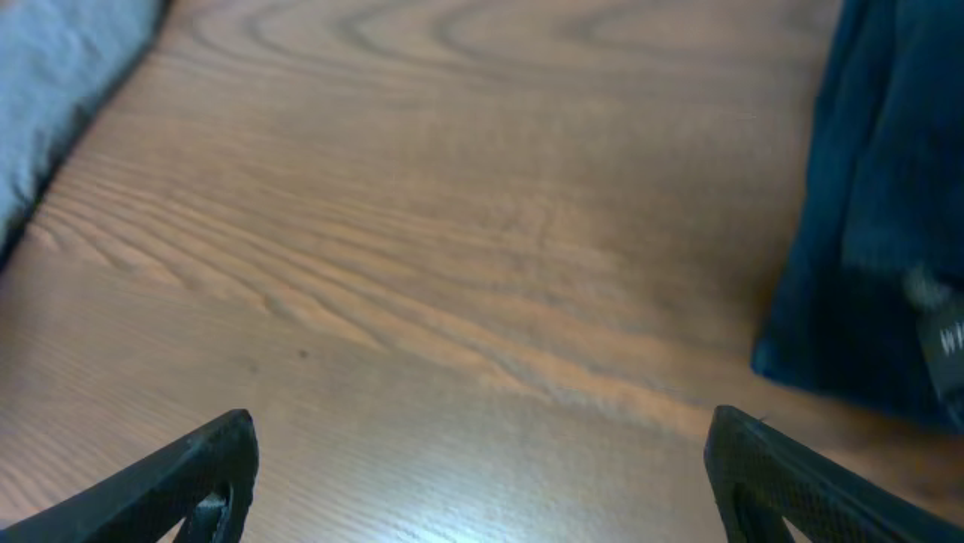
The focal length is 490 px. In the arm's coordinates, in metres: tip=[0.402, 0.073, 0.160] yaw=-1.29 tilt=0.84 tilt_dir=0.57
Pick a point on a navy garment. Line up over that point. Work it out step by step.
Navy garment: at (881, 223)
Going straight down, the gripper lands at: (579, 456)
Gap right in the picture: about 0.128 m
Gap up in the picture: about 0.084 m
Picture right, in the arm's axes = (cos(yaw), sin(yaw)) = (cos(-1.29), sin(-1.29)) = (0.277, -0.961)
Picture up, in the arm's axes = (-sin(yaw), cos(yaw)) = (0.961, 0.277)
Move = gap right * picture right + gap up * picture up = 0.128 * (0.277, -0.961) + 0.084 * (0.961, 0.277) = (0.116, -0.100) m
Goal = tip + move = (0.402, 0.073) + (0.116, -0.100) = (0.518, -0.027) m
Distance to move = sqrt(0.116^2 + (-0.100)^2) = 0.153 m
Lined up before moving (within 0.02 m)? 0.153 >= 0.02, so no
